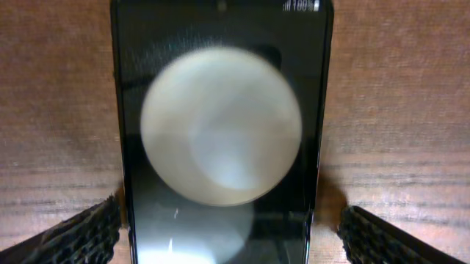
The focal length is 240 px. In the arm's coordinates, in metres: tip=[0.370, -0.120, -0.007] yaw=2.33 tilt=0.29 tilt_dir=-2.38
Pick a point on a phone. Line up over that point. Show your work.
Phone: at (185, 231)
Where the gripper would land: (233, 214)
Offset right in the image ≈ -0.020 m
Offset up in the image ≈ -0.008 m
Image right, in the arm's axes = (cos(yaw), sin(yaw)) = (cos(2.33), sin(2.33)) = (-0.688, 0.725)
Image up, in the arm's axes = (-sin(yaw), cos(yaw)) = (-0.725, -0.688)
Move = offset right × image right + offset up × image up = -0.020 × (-0.688, 0.725) + (-0.008) × (-0.725, -0.688) = (0.020, -0.009) m
Goal = tip + move = (0.370, -0.120) + (0.020, -0.009) = (0.390, -0.129) m
Length of the move = √(0.020² + (-0.009)²) = 0.022 m
Already lined up (within 0.02 m)? 0.022 ≥ 0.02, so no
